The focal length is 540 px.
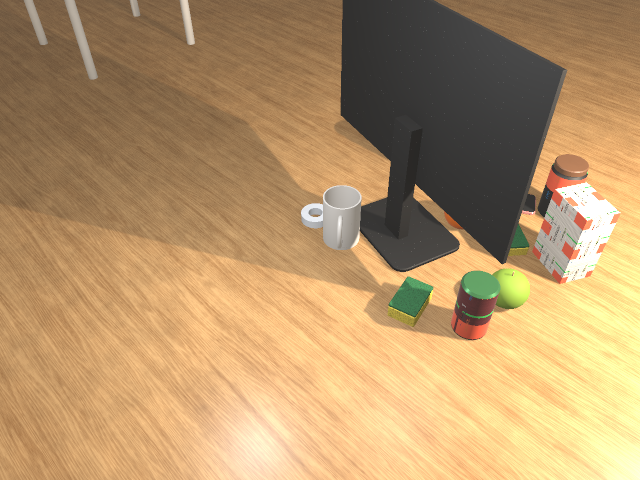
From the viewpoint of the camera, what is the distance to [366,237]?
1188 millimetres

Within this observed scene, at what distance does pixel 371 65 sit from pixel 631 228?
68.6 cm

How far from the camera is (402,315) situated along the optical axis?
1008 mm

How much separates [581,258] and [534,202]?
0.249 metres

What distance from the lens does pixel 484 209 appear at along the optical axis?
3.010 feet

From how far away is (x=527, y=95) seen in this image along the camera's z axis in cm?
75.1

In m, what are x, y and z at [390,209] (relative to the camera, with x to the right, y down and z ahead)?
(0.151, -0.065, 1.162)

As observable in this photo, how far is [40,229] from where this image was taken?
4.018 ft

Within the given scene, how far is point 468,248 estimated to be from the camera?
1.168 meters

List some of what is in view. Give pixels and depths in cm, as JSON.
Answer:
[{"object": "box", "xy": [574, 232], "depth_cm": 101.4}]

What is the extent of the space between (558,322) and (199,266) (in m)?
0.717

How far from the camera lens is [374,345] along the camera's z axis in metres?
0.985

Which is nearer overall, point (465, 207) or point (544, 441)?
point (544, 441)

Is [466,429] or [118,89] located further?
[118,89]

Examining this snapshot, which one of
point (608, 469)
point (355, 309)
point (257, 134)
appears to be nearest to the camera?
point (608, 469)

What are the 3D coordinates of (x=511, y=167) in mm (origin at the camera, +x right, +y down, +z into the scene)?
(292, -110, 826)

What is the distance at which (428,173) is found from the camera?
3.394 feet

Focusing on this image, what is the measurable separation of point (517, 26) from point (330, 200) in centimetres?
135.3
